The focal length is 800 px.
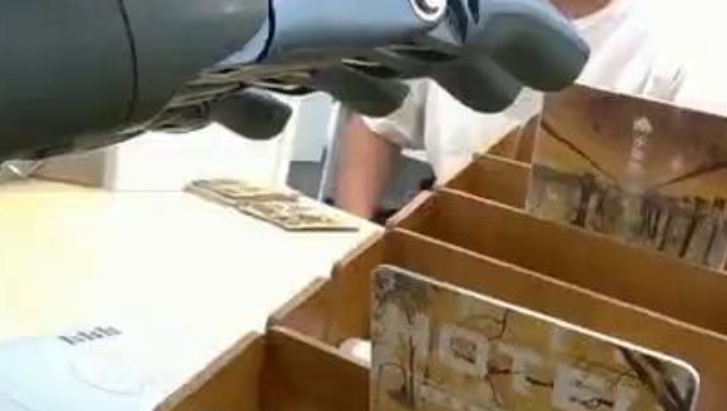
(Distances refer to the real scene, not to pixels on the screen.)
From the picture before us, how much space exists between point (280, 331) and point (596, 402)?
7.8cm

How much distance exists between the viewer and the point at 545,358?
11.8cm

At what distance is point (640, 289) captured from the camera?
19.9 centimetres

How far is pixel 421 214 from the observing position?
223 millimetres

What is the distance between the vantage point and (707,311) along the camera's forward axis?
19.2 centimetres

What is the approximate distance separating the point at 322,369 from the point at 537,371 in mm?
60

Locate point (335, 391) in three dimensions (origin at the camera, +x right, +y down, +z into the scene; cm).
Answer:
(-0.6, 4.0, 16.6)

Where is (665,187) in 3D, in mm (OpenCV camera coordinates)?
(74, -4, 195)

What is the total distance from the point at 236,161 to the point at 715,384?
0.581m

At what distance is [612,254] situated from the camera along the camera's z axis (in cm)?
20.3

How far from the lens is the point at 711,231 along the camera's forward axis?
0.629ft

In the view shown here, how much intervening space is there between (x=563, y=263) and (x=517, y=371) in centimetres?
9.3

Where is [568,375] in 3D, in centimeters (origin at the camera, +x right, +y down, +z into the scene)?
(3.1, 2.6, 11.7)

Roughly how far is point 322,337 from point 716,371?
0.090m

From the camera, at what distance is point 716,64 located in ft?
2.593

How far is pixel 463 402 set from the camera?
0.130 m

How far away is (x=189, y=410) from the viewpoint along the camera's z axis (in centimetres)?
15.6
